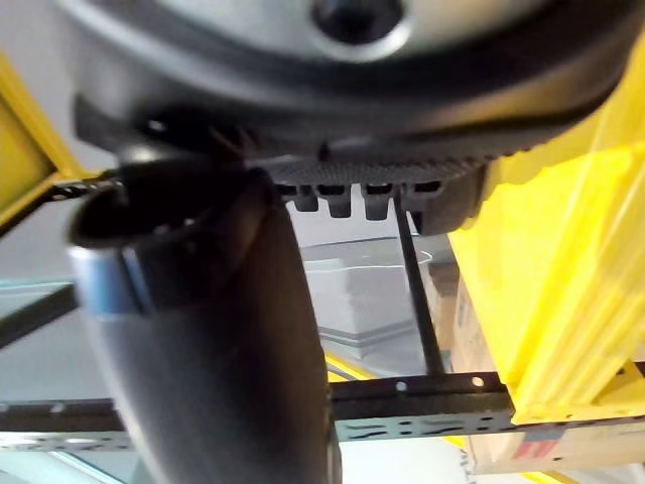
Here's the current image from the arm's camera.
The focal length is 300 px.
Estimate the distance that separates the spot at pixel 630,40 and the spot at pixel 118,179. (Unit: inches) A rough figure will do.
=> About 4 inches.
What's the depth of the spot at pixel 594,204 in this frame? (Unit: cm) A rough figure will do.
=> About 10 centimetres.
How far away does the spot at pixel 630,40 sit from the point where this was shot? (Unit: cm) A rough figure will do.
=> About 5 centimetres.
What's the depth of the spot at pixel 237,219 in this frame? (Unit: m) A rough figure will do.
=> About 0.05 metres.
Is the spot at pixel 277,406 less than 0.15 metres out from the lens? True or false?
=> True.
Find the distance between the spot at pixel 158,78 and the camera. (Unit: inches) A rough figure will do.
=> About 2 inches.
